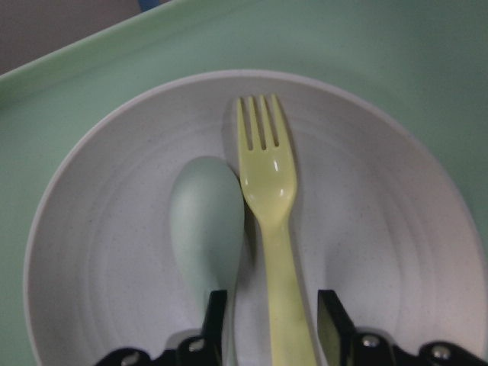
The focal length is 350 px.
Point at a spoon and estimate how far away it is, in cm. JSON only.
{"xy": [206, 222], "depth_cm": 16.1}
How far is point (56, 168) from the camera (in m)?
0.18
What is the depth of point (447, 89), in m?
0.16
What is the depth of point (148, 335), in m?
0.18
